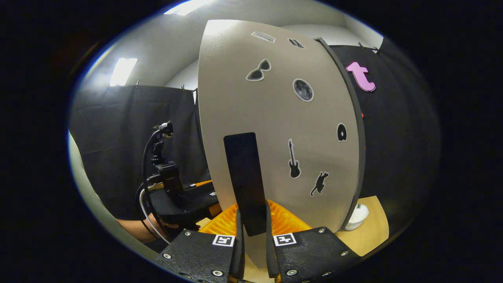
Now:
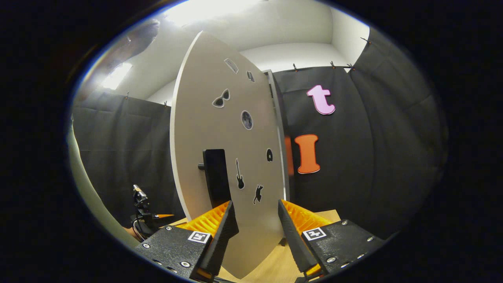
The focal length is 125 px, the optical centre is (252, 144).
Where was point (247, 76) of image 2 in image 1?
[291, 43]
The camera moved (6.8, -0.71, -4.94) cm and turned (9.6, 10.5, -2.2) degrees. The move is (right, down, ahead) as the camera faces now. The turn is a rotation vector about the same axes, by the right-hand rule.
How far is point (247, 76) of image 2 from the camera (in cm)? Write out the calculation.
In image 1: (291, 43)
Lens distortion: too large to triangulate
Depth by eye ≈ 29.6 cm
